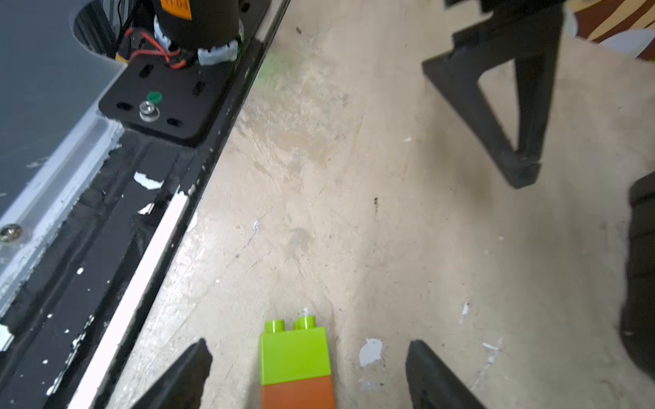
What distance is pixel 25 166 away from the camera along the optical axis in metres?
0.149

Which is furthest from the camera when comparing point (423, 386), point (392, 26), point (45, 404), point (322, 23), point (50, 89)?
point (392, 26)

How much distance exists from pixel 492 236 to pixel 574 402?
0.103 metres

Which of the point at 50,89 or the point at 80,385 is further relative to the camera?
the point at 50,89

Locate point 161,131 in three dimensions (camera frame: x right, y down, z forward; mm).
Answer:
(-115, -47, 178)

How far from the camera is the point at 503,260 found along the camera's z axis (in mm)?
215

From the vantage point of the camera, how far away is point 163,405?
64 mm

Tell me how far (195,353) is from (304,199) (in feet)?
0.409

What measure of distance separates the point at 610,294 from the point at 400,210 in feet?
0.566

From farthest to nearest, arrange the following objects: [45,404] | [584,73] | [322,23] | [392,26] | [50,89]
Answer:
1. [584,73]
2. [392,26]
3. [322,23]
4. [50,89]
5. [45,404]

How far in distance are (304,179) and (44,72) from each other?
0.201 metres

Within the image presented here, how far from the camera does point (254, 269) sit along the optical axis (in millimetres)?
165

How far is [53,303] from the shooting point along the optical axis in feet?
0.426

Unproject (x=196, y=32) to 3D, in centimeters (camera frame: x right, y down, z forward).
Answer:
(-9.7, -11.8, 19.1)

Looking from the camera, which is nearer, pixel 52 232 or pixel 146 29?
pixel 52 232

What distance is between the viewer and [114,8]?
8.95 inches

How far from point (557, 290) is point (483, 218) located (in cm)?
6.8

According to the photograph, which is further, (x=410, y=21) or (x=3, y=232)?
(x=410, y=21)

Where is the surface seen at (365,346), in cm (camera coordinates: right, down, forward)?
(2.2, 7.8, 16.3)

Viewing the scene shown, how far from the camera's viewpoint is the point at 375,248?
0.632ft

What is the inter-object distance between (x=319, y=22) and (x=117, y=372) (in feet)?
1.058

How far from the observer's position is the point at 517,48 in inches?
5.21

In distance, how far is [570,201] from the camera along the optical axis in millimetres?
263
